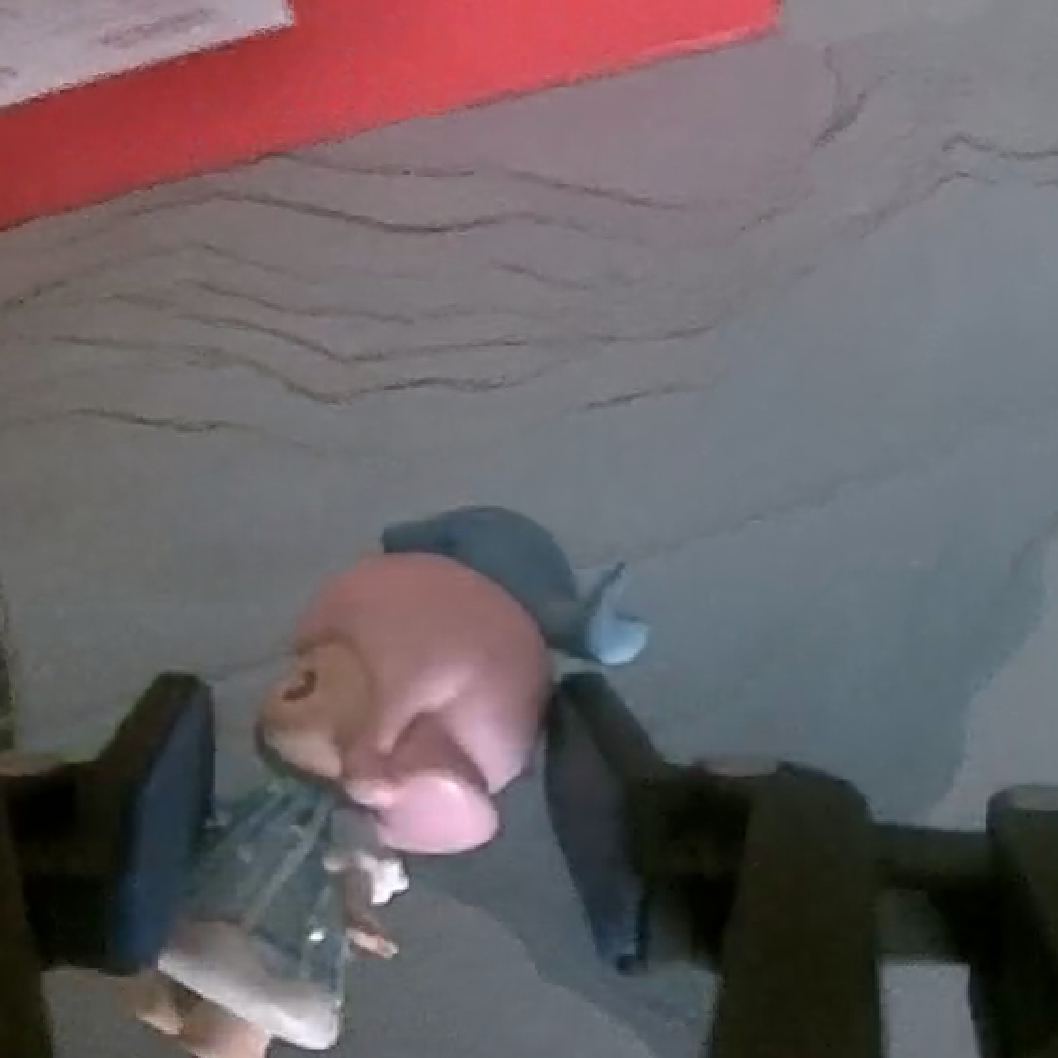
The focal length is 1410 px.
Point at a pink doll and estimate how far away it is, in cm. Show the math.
Pixel: (398, 727)
Edges: (261, 709), (446, 851)
Apparent span = √((446 - 261)² + (851 - 709)²) = 233 px
Real span ≈ 2.4 cm
Depth = focal length × real span / apparent span = 1410 × 2.4 / 233 = 14.5 cm
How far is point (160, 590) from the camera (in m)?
0.252
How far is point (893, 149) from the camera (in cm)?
26.5
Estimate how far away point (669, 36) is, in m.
0.285
